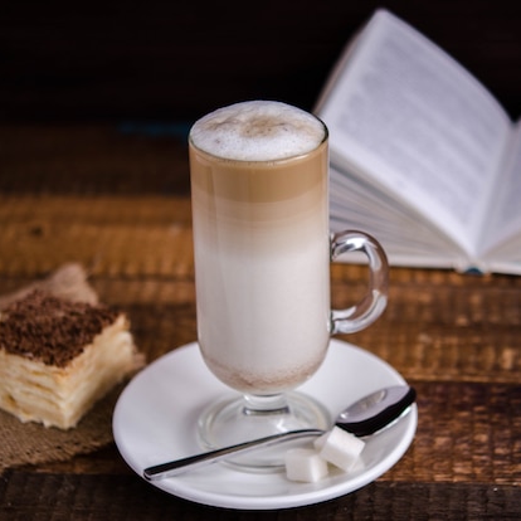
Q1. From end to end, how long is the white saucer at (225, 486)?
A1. 14.1 centimetres end to end.

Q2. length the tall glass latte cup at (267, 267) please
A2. Around 16.2 centimetres long.

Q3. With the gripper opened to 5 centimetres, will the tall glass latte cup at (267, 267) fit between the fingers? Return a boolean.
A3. False

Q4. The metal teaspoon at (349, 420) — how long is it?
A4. I make the metal teaspoon at (349, 420) about 13.1 centimetres.

